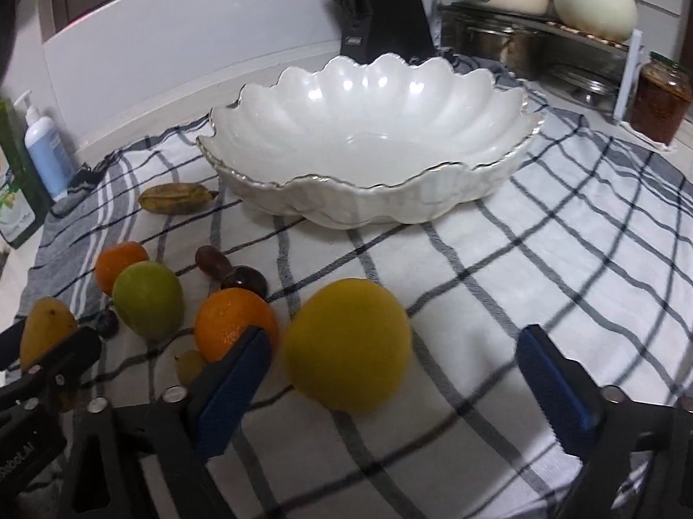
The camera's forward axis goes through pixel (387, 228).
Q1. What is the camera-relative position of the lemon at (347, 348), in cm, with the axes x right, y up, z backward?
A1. (-1.7, -4.2, -11.3)

